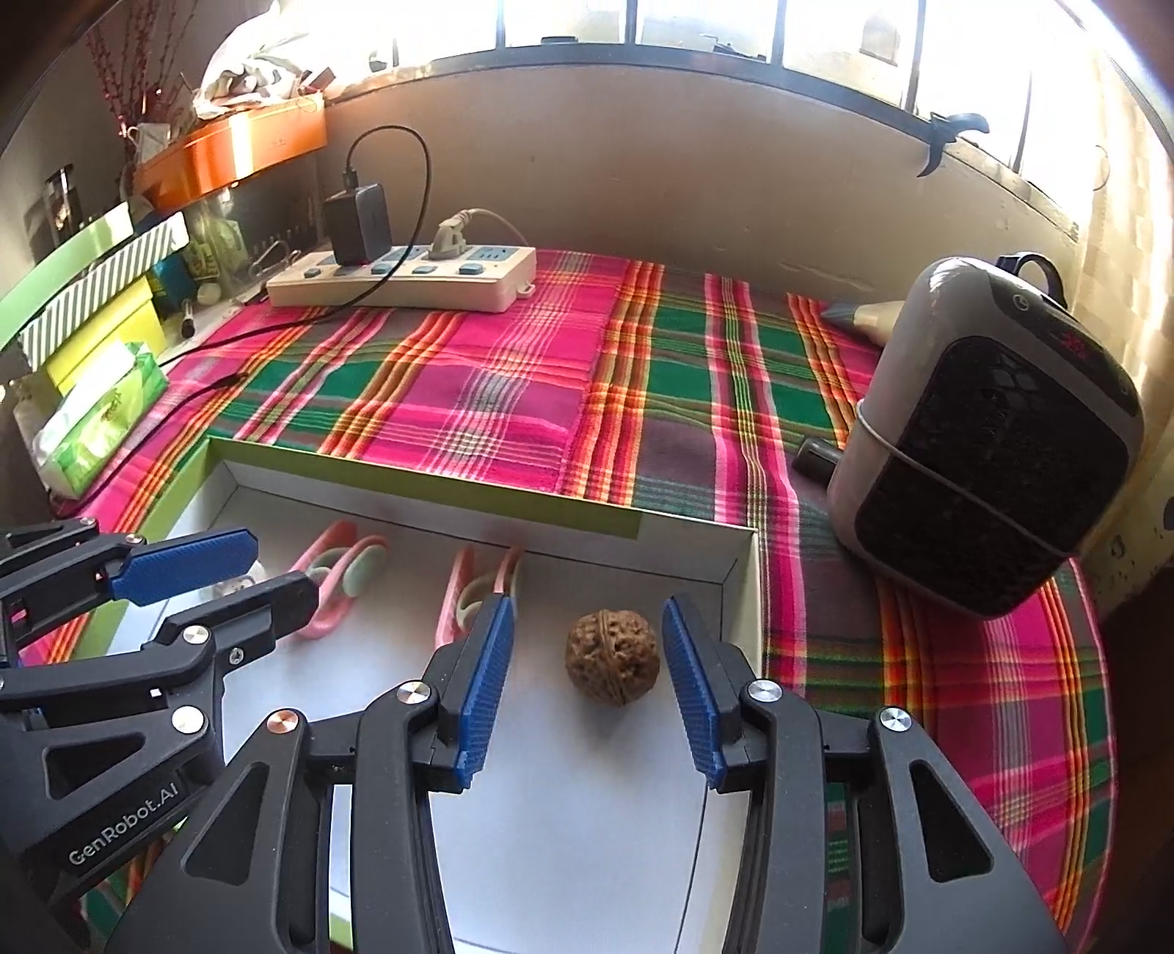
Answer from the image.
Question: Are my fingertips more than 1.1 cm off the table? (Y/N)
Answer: Y

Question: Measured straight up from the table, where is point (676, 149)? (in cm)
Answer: 11

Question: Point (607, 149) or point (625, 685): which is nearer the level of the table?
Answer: point (625, 685)

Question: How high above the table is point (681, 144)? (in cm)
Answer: 11

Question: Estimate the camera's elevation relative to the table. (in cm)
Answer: 14

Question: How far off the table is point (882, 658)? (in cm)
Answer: 0

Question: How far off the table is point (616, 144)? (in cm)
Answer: 10

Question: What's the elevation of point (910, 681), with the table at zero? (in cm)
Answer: 0

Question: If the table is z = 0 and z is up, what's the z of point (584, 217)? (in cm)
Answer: 2

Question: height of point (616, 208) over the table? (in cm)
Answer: 3

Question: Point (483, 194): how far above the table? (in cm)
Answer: 4

